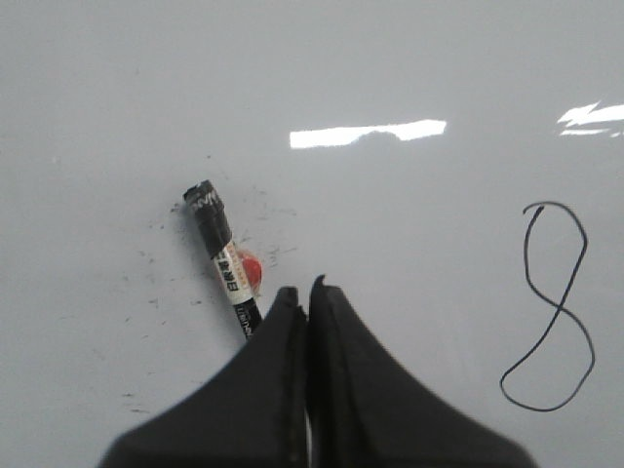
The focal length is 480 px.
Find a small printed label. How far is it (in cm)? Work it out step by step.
Pixel: (228, 263)
Edges: (223, 250), (242, 301)
Apparent size = √((242 - 223)² + (301 - 250)²) = 54 px
True size ≈ 3.5 cm
Depth = focal length × true size / apparent size = 480 × 3.5 / 54 = 31.1 cm
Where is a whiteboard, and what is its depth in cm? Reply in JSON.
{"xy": [469, 112], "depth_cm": 33.5}
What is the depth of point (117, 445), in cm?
5.4
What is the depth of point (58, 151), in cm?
31.0
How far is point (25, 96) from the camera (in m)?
0.304
